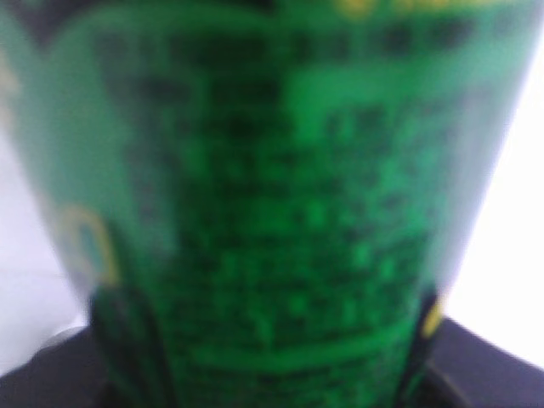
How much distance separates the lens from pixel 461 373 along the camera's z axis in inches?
2.62

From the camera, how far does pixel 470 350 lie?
0.071 metres

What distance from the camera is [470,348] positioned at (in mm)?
71

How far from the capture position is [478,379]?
6.5 cm

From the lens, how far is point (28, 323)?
19.9 centimetres
